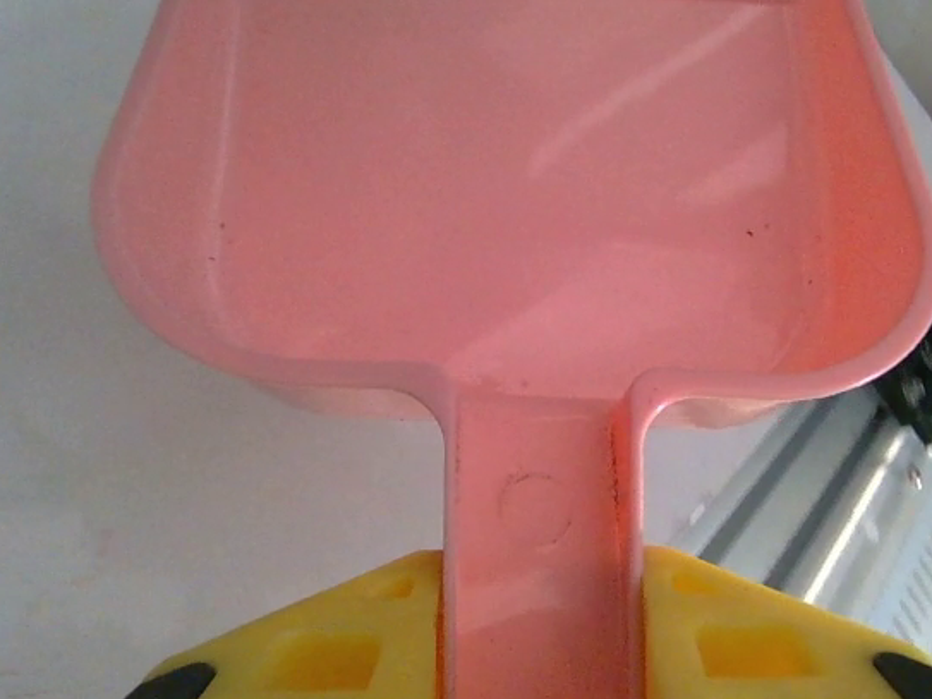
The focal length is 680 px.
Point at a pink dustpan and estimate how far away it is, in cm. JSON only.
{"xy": [514, 182], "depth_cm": 14.5}
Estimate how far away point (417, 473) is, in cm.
20.8
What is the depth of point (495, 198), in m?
0.144
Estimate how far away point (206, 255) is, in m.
0.129
